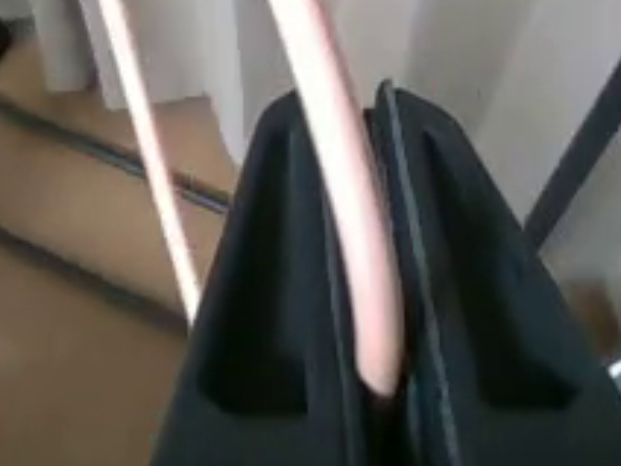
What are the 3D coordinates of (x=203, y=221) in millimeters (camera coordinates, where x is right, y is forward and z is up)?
(-135, 1211, 15)

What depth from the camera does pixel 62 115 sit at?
1234 mm

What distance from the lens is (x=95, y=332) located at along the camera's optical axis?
114.1 centimetres

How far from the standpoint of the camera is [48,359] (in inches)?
44.43

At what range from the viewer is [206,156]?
1226 mm

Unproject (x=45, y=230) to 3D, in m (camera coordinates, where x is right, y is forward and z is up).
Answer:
(-0.327, 1.180, 0.004)

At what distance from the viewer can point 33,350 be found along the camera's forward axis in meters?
1.130

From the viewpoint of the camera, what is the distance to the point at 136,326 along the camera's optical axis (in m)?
1.148

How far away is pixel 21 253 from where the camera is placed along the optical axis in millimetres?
1165

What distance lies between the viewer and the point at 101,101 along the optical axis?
1247 mm

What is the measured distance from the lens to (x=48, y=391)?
1.116m
